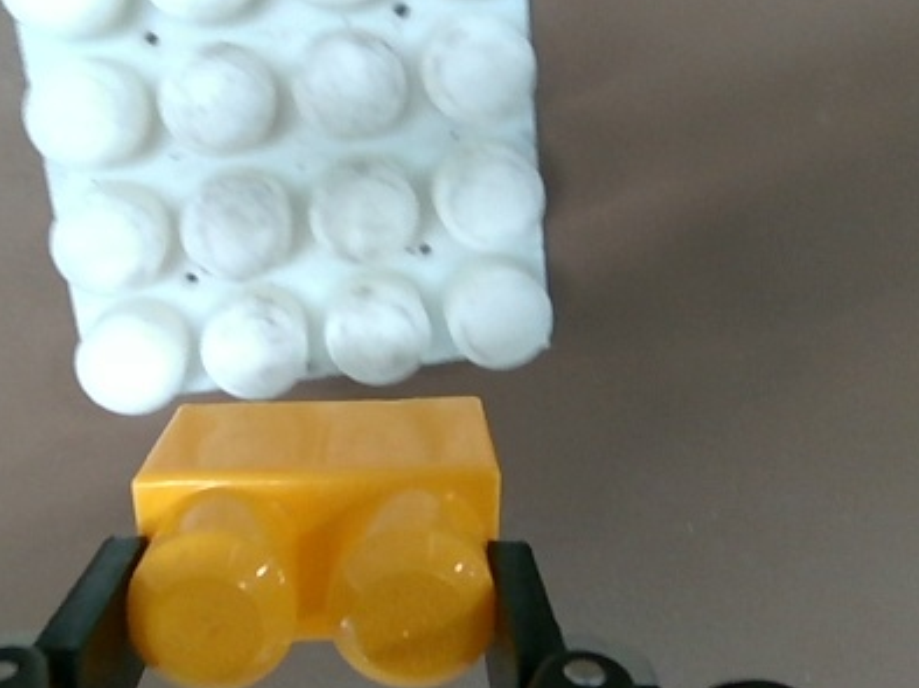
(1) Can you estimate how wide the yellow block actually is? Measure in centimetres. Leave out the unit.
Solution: 5.3
